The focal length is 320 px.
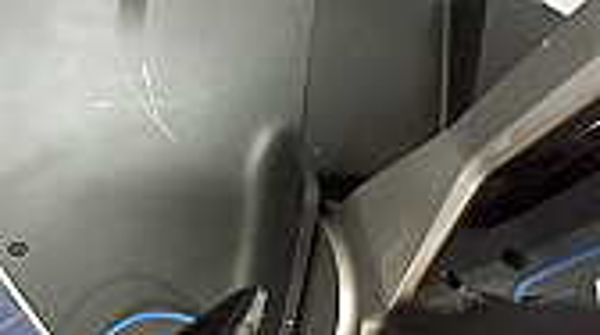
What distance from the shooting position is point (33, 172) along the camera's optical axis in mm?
197

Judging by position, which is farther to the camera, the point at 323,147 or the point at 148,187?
the point at 323,147

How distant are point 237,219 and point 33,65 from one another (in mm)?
162

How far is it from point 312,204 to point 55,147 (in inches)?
6.63

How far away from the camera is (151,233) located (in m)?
0.23

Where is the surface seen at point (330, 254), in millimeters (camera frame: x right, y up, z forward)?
(23, -52, 212)

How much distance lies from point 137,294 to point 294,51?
0.22m

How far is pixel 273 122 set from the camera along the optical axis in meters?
0.25

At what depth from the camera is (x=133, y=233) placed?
22.2cm

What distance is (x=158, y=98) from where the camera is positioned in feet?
0.73

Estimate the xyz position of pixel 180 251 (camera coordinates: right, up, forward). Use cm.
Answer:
(-8.4, -5.5, 23.4)

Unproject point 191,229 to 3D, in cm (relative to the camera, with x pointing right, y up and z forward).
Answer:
(-7.7, -4.0, 23.6)

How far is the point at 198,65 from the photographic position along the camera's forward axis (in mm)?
230

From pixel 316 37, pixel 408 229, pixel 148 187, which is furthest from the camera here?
pixel 316 37

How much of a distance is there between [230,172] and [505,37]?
32.6cm

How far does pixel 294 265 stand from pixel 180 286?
0.287 ft

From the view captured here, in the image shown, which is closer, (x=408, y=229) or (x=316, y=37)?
(x=408, y=229)

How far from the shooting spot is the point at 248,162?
9.72 inches

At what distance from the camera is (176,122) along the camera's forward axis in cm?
22.7

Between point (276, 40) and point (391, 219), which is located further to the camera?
point (276, 40)

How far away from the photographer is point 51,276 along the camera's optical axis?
20.5cm

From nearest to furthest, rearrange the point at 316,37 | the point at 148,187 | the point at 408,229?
the point at 408,229, the point at 148,187, the point at 316,37

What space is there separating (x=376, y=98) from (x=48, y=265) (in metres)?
0.30
